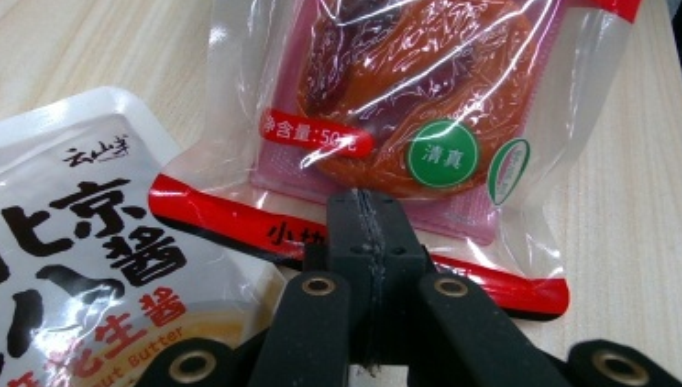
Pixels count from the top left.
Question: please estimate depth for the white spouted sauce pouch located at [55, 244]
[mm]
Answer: The camera is separated from the white spouted sauce pouch located at [55, 244] by 87 mm.

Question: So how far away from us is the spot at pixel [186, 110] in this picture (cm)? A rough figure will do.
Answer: The spot at pixel [186, 110] has a depth from the camera of 13 cm.

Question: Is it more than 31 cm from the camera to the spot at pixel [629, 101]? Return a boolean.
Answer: false

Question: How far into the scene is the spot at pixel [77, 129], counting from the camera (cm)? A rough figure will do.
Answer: The depth of the spot at pixel [77, 129] is 11 cm.

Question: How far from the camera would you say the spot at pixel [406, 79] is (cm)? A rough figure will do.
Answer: From the viewpoint of this photo, the spot at pixel [406, 79] is 10 cm away.

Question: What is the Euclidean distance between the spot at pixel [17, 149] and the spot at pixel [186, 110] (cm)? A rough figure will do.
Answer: The estimated distance from the spot at pixel [186, 110] to the spot at pixel [17, 149] is 5 cm.

